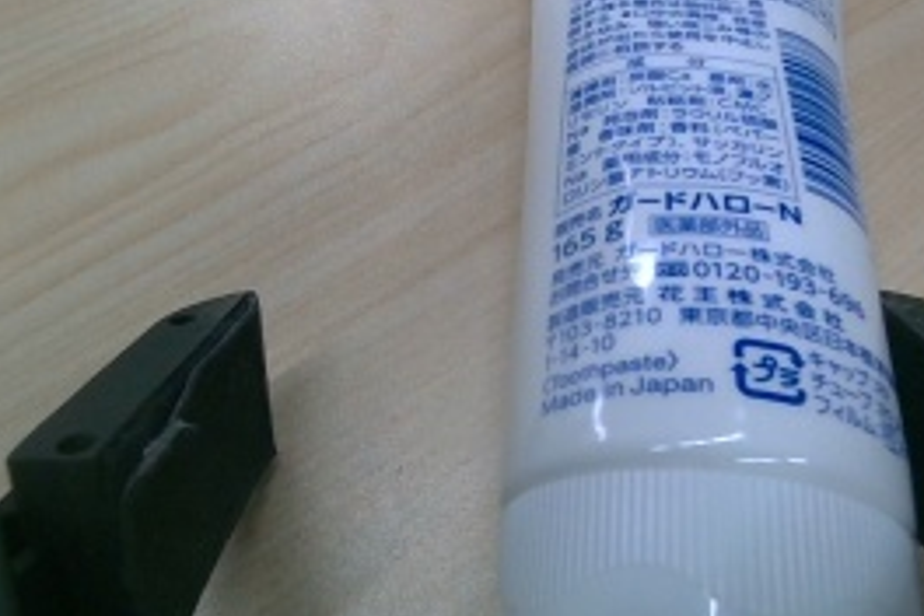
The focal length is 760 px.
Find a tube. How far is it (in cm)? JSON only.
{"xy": [712, 586], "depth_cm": 6.1}
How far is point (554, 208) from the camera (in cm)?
8.9
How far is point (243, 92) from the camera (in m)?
0.136
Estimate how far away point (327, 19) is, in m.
0.145
